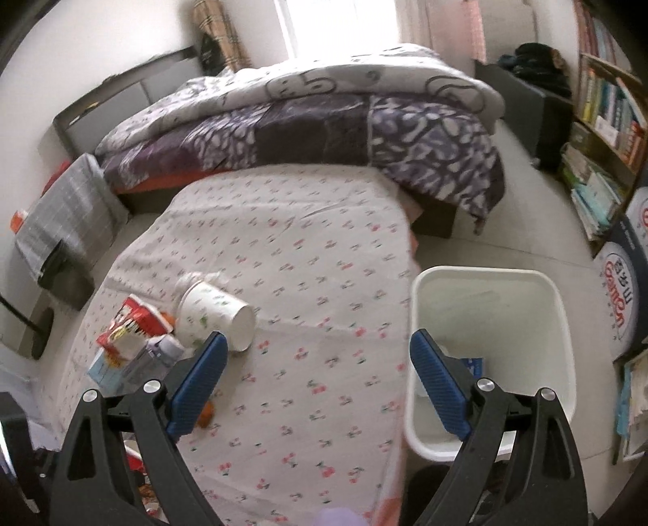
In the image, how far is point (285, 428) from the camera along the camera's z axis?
208 millimetres

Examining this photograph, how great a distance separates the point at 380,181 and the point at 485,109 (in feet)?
1.147

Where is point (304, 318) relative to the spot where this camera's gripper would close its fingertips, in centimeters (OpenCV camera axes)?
(-1.8, 2.0, 15.0)

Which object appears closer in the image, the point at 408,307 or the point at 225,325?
the point at 225,325

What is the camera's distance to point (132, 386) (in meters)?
0.213

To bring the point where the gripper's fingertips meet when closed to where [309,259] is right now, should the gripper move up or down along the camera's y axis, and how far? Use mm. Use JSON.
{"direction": "up", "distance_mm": 48}

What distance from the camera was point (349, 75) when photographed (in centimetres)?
47.1

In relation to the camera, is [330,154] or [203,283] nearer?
[203,283]

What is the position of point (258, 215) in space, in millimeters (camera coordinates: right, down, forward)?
(-98, -86, 394)

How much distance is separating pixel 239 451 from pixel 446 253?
24.73 inches

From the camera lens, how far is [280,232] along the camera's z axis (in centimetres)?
36.8

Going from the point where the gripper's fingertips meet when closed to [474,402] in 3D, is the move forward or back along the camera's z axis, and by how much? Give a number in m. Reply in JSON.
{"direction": "back", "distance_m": 0.067}

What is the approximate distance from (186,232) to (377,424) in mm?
438

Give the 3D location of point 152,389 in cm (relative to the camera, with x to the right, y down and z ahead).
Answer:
(-5.7, 4.1, 6.4)

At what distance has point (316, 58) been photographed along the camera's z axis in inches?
46.19

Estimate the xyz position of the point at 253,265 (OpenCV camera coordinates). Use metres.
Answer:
(-0.092, -0.004, 0.343)

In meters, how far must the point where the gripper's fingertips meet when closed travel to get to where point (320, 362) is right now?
0.131

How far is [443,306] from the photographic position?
328 millimetres

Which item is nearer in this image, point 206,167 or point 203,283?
point 203,283

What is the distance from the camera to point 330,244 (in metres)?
0.335

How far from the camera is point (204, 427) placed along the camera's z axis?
8.46 inches

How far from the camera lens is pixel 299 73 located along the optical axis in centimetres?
52.0

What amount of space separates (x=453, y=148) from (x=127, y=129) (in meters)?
1.692

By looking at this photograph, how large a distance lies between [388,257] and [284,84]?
1.866 ft

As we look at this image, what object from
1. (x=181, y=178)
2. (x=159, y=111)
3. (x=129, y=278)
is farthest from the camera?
(x=159, y=111)

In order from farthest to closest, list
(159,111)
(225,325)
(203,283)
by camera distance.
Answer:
1. (159,111)
2. (203,283)
3. (225,325)

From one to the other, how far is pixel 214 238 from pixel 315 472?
36.8 centimetres
